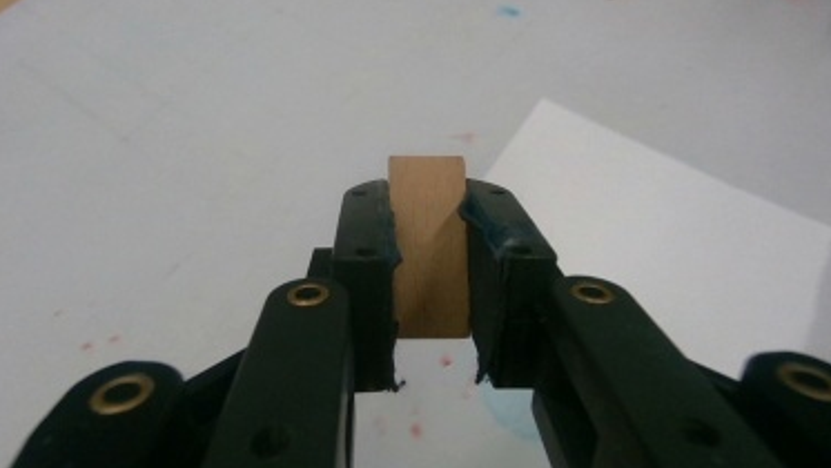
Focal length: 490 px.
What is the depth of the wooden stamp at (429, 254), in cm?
10.9
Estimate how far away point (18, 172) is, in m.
0.253
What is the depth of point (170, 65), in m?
0.281
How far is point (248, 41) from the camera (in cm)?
28.6
